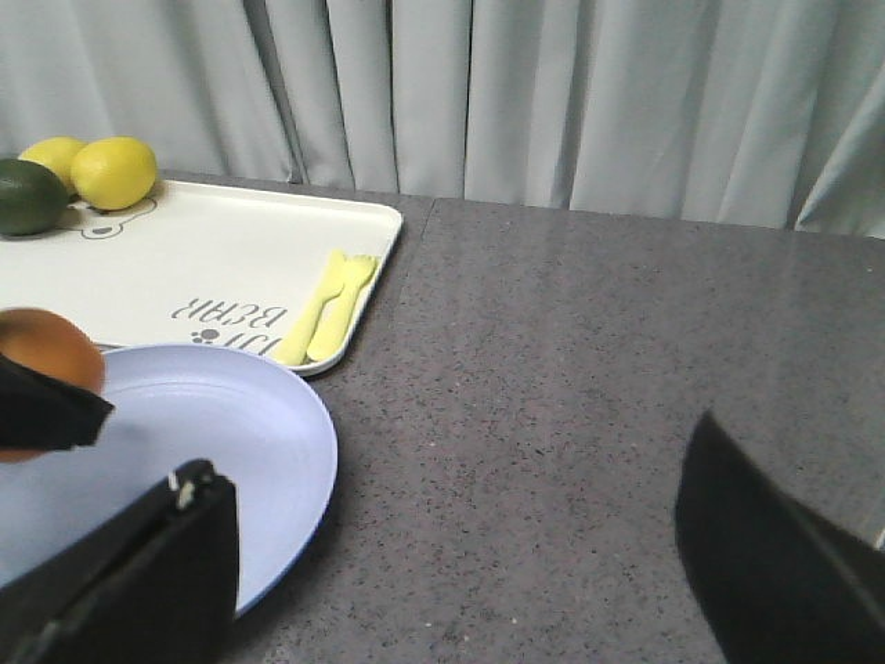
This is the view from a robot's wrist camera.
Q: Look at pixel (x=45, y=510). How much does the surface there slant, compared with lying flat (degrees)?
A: 6
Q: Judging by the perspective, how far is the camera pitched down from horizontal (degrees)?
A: 36
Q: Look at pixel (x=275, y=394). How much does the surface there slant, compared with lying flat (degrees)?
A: 50
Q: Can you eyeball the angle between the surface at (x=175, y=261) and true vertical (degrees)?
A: 89
